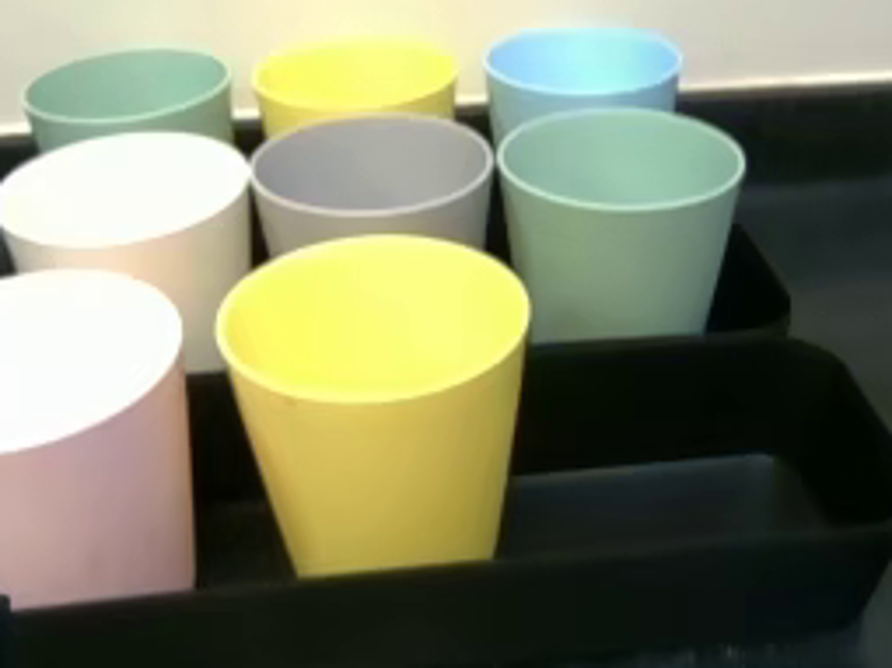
### The mint cup @ [617, 176] width?
[A] 6.5 centimetres
[B] 3.4 centimetres
[C] 1.8 centimetres
[A]

### The yellow cup @ [376, 323] width?
[A] 6.4 centimetres
[B] 4.0 centimetres
[A]

### Which object has the greater depth, the pink cup @ [12, 393] or the tray @ [711, 494]?
[A] the pink cup
[B] the tray
[B]

### Is the mint cup @ [617, 176] nearer the camera than the yellow cup @ [376, 323], or is it the reverse?
[A] the mint cup
[B] the yellow cup
[B]

